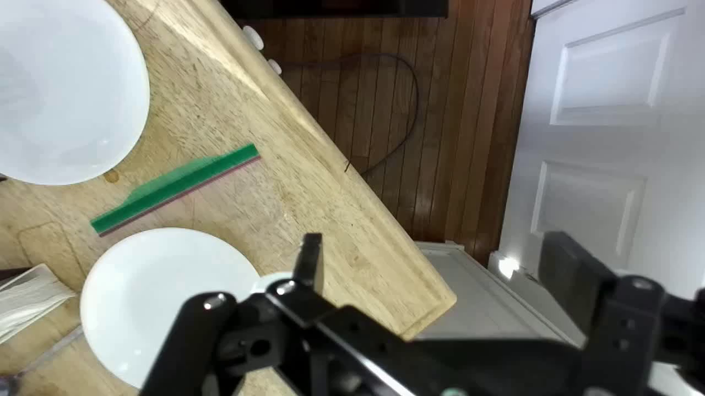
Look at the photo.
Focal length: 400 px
Q: Does the green-edged strip span more than 1.2 centimetres in width?
A: yes
Q: Determine whether the green-edged strip must move left or right to become horizontally centred in the image.
A: right
